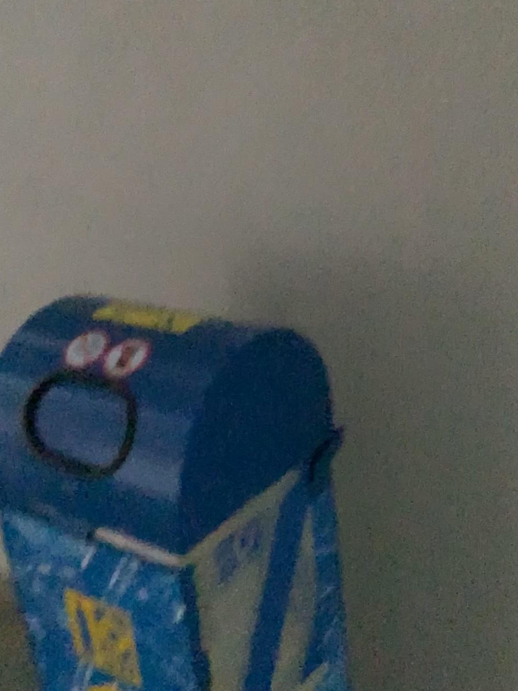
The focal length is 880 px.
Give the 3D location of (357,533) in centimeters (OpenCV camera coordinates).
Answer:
(19, 35, 167)

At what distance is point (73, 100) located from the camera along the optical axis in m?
1.64

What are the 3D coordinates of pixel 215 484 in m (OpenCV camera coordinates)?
(-0.06, 0.18, 1.13)

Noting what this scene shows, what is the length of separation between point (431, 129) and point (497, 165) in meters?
0.11

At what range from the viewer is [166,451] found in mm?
1082

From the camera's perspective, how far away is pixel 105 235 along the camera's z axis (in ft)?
5.72

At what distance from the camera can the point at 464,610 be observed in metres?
1.64

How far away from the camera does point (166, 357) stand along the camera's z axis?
1134 mm

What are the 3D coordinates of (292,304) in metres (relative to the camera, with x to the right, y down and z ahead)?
(0.06, -0.07, 1.56)

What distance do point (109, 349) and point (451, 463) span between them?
658mm

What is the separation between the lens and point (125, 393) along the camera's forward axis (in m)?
1.13

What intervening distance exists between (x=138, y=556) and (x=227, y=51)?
31.9 inches

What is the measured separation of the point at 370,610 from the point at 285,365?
72cm

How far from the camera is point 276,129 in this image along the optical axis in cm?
144

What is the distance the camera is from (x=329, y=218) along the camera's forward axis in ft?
4.77

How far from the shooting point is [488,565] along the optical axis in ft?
5.14

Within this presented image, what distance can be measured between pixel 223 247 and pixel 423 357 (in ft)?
1.36
